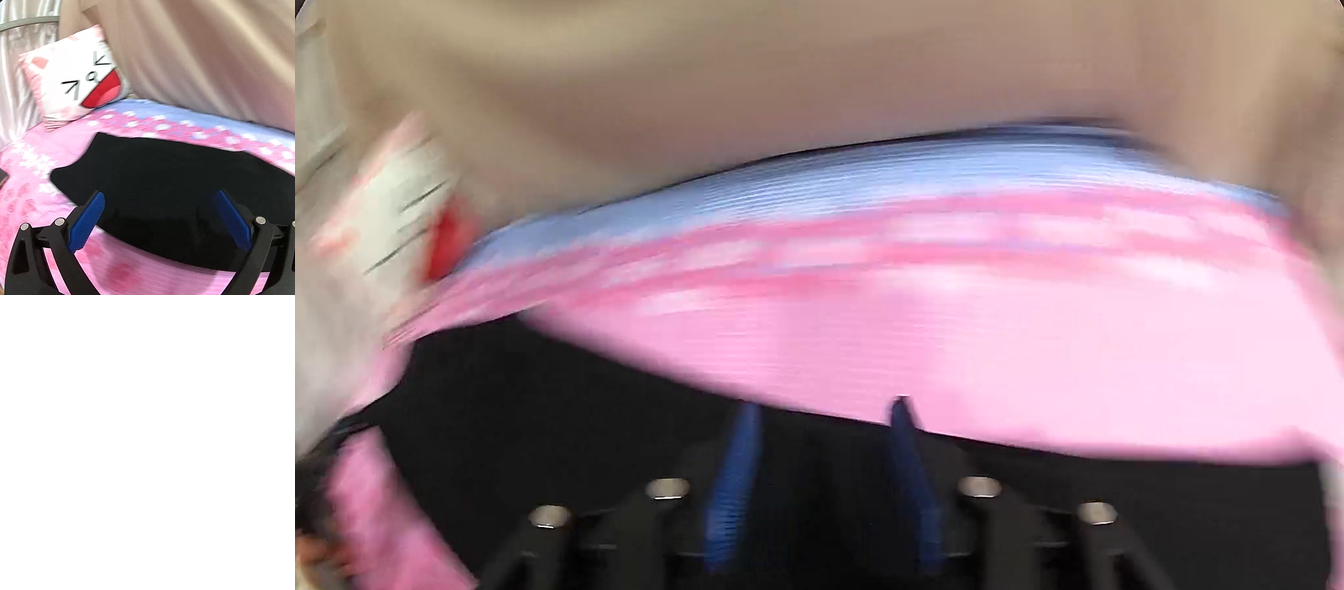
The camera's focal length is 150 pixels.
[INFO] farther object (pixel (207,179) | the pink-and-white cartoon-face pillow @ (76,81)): pink-and-white cartoon-face pillow @ (76,81)
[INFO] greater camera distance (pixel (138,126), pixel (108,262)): pixel (138,126)
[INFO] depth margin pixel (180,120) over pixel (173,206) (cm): 26
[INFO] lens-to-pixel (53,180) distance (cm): 19
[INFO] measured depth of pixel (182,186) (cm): 20
